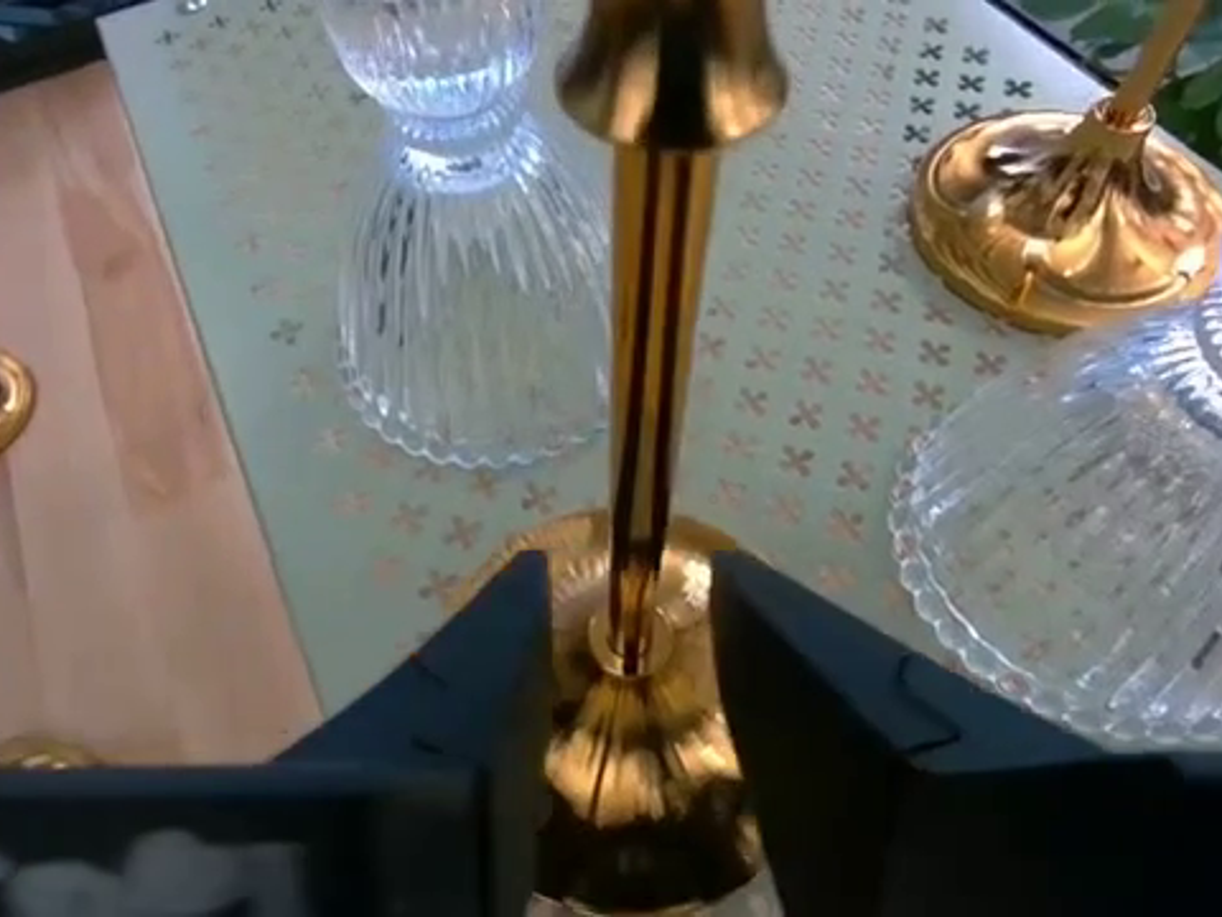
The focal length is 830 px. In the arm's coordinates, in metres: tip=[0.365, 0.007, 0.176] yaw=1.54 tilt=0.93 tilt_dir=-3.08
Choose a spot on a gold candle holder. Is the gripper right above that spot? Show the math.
Gold candle holder: at (670, 80)
Going straight down, the gripper lands at: (651, 602)
Error right in the image ≈ 0.004 m
Error up in the image ≈ 0.007 m
Image right, in the arm's axes = (cos(yaw), sin(yaw)) = (cos(1.54), sin(1.54)) = (0.031, 1.000)
Image up, in the arm's axes = (-sin(yaw), cos(yaw)) = (-1.000, 0.031)
Move = error right × image right + error up × image up = 0.004 × (0.031, 1.000) + 0.007 × (-1.000, 0.031) = (-0.007, 0.004) m
Target = tip + move = (0.365, 0.007) + (-0.007, 0.004) = (0.358, 0.011) m
Length of the move = √((-0.007)² + 0.004²) = 0.008 m
Lined up (within 0.02 m)? 0.008 < 0.02, so yes
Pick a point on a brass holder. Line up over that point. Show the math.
Brass holder: at (1067, 215)
Going straight down, the gripper lands at: (651, 602)
Error right in the image ≈ 0.091 m
Error up in the image ≈ 0.096 m
Image right, in the arm's axes = (cos(yaw), sin(yaw)) = (cos(1.54), sin(1.54)) = (0.031, 1.000)
Image up, in the arm's axes = (-sin(yaw), cos(yaw)) = (-1.000, 0.031)
Move = error right × image right + error up × image up = 0.091 × (0.031, 1.000) + 0.096 × (-1.000, 0.031) = (-0.093, 0.094) m
Target = tip + move = (0.365, 0.007) + (-0.093, 0.094) = (0.272, 0.101) m
Length of the move = √((-0.093)² + 0.094²) = 0.132 m
Lined up to begin with (within 0.02 m)? 0.132 ≥ 0.02, so no
